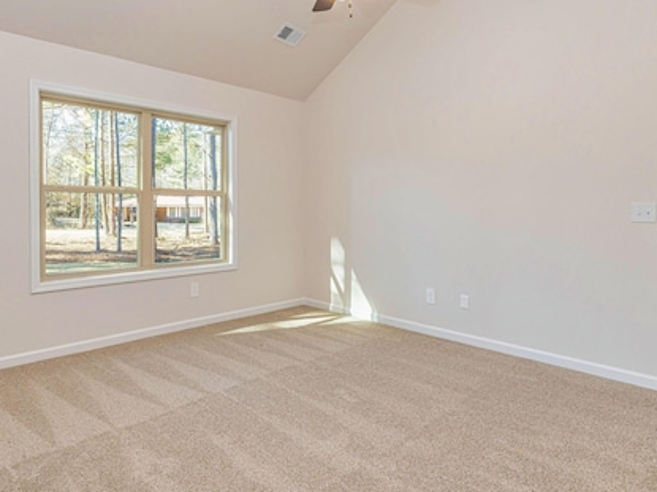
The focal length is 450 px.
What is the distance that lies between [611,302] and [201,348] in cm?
313

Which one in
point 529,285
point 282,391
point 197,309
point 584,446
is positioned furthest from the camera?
point 197,309

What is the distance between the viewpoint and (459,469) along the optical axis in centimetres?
224

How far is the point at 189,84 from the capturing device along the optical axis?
13.9 feet

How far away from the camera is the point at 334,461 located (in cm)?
225

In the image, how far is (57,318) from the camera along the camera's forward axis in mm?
3496

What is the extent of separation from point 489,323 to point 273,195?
2.59 m

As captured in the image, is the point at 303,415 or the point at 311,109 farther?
the point at 311,109

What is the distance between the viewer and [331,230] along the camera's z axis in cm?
519

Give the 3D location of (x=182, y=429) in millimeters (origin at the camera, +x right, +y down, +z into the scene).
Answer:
(-806, 998, 2482)

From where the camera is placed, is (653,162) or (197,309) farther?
(197,309)

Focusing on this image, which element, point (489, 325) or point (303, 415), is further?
point (489, 325)

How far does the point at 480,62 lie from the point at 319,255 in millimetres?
2628

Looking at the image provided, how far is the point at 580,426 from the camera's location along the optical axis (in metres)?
2.73

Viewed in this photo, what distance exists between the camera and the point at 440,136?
13.8 feet

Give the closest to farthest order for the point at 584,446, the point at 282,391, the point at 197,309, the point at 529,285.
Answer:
the point at 584,446 < the point at 282,391 < the point at 529,285 < the point at 197,309

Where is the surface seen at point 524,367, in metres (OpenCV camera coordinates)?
(1.45, 0.90, 3.64)

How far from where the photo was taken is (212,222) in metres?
4.81

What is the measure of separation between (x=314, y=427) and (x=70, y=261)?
2550 mm

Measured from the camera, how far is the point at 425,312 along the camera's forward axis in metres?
4.45

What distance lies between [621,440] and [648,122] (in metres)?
2.02

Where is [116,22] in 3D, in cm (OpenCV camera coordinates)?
(-168, -176, 332)

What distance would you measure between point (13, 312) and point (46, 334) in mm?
316
